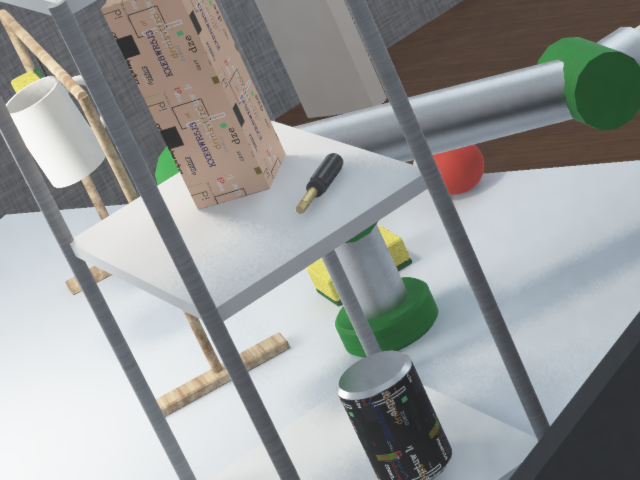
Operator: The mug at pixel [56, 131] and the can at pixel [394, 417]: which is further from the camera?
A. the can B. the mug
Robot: B. the mug
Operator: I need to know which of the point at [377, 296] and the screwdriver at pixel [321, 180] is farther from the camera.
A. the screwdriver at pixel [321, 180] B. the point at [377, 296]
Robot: B. the point at [377, 296]
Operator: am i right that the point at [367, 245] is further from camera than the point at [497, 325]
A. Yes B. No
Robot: A. Yes
